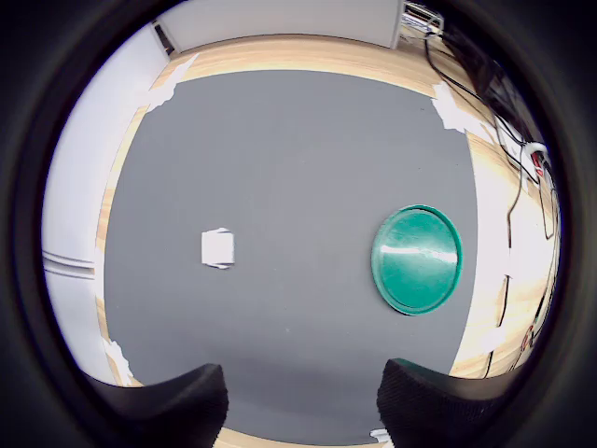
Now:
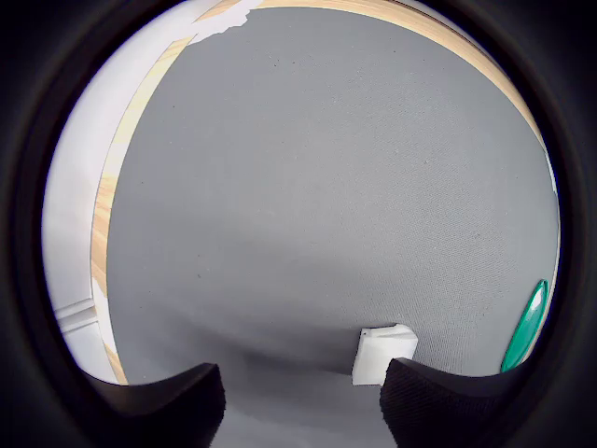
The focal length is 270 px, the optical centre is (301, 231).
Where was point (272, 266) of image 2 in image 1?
[173, 211]
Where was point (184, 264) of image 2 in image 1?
[143, 220]
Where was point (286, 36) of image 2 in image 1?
[189, 105]
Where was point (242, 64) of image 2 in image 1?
[169, 126]
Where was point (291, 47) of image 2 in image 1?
[189, 112]
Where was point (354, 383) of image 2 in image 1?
[203, 264]
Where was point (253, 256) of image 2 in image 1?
[167, 209]
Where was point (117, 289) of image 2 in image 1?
[110, 247]
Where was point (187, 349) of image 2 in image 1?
[140, 267]
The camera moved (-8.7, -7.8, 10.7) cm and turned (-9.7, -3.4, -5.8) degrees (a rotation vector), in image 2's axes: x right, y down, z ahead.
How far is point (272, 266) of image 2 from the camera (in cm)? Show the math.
Same point in image 1: (173, 211)
Lens distortion: too large to triangulate
Depth by eye ≈ 10.4 cm
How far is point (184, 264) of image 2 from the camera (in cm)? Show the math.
Same point in image 1: (143, 220)
Lens distortion: too large to triangulate
Depth by eye ≈ 11.0 cm
